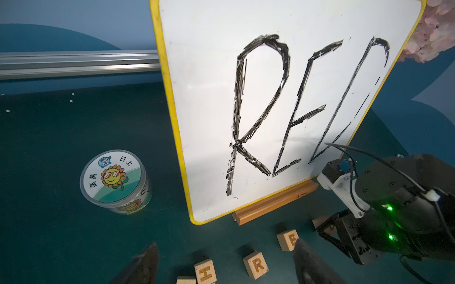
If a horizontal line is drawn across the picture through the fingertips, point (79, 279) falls below it.
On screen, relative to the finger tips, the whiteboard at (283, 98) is higher.
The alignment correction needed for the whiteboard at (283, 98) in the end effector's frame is 71 millimeters right and 57 millimeters up.
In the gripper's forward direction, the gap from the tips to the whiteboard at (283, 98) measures 137 millimeters.
